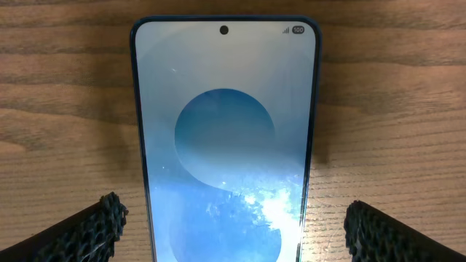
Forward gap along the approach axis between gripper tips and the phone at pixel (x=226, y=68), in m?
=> 0.024 meters.
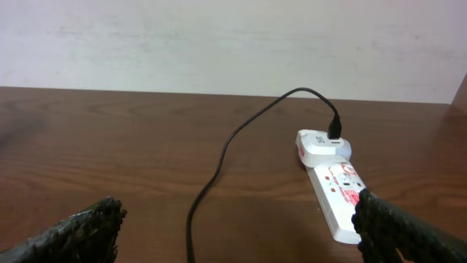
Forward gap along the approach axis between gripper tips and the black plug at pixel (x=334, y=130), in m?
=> 0.235 meters.
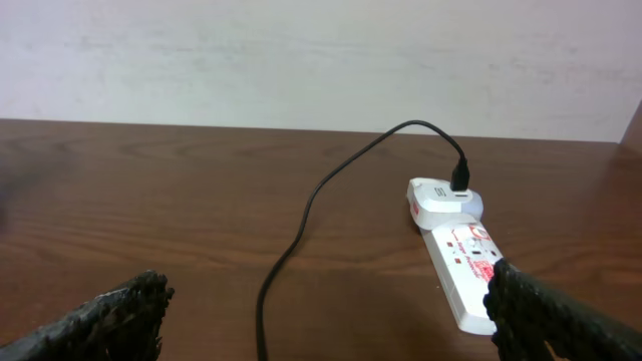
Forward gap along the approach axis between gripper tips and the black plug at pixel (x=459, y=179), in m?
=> 0.235 meters.
